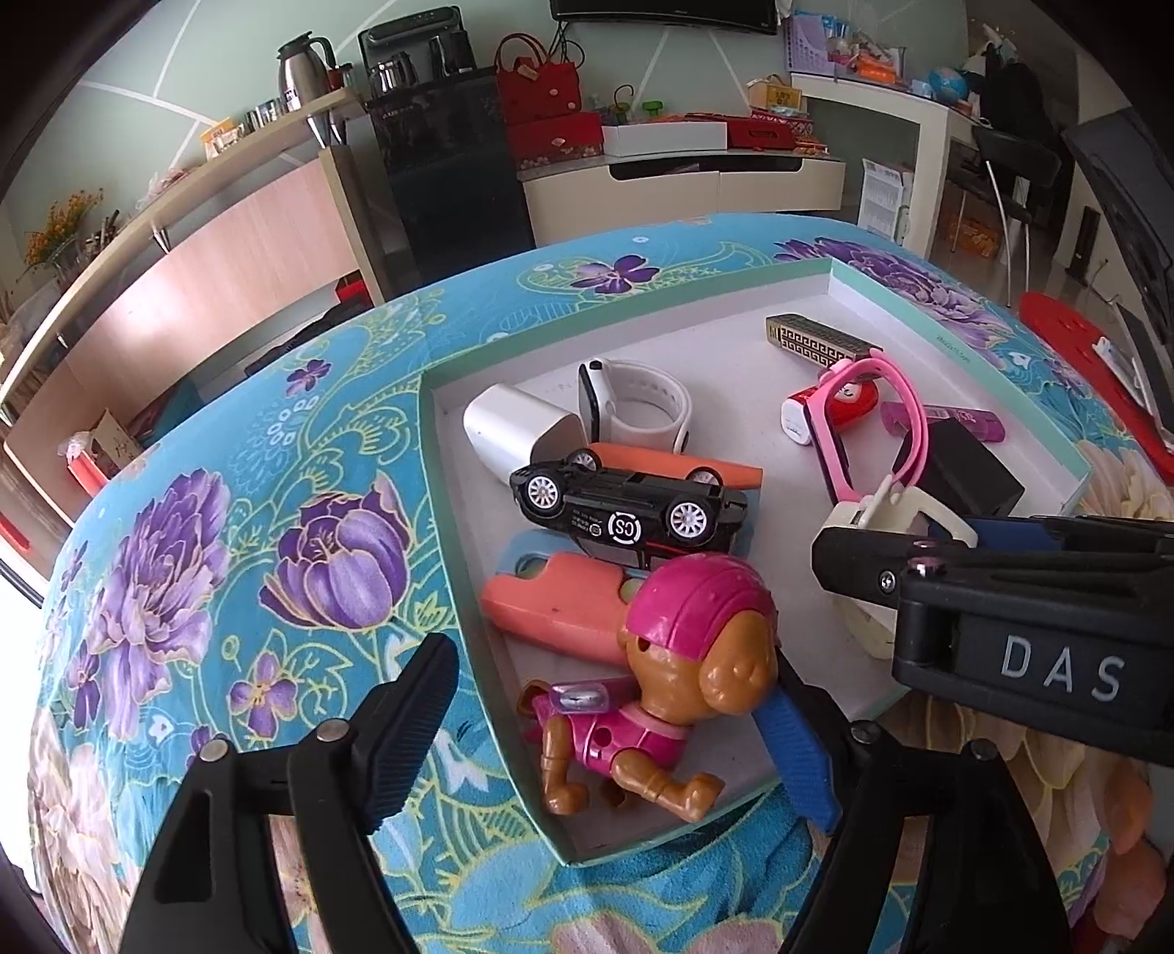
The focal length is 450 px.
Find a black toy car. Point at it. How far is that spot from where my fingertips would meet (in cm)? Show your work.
Where the fingertips would meet: pixel (594, 634), depth ≈ 13.1 cm
Black toy car: pixel (658, 518), depth ≈ 12.2 cm
Forward = object depth - fingertip depth = 12.2 - 13.1 = -0.9 cm
Right of the fingertips ≈ 1.7 cm
Down from the fingertips ≈ -3.5 cm
Distance = sqrt(forward^2 + right^2 + down^2) = sqrt((-0.9)^2 + 1.7^2 + (-3.5)^2) = 4.0 cm
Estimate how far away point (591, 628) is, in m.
0.134
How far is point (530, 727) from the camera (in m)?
0.123
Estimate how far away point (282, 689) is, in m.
0.151
